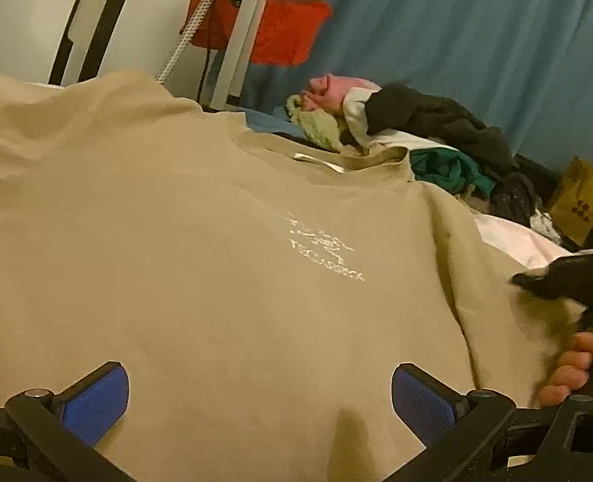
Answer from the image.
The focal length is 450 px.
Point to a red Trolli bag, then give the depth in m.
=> I can't spot any red Trolli bag.
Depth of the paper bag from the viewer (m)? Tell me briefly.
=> Roughly 1.434 metres.
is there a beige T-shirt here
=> Yes
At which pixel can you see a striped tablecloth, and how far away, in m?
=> I'd need a view that shows the striped tablecloth, and this one doesn't.
